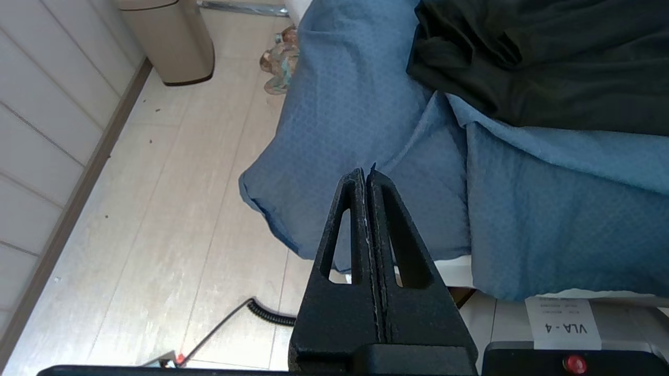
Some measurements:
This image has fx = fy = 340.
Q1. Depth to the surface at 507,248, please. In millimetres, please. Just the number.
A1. 343

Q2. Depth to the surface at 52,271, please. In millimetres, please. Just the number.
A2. 947

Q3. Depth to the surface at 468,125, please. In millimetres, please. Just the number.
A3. 281

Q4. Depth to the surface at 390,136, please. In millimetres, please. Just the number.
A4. 304

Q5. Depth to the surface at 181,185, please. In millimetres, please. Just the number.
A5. 1059

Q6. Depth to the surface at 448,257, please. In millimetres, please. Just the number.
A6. 418

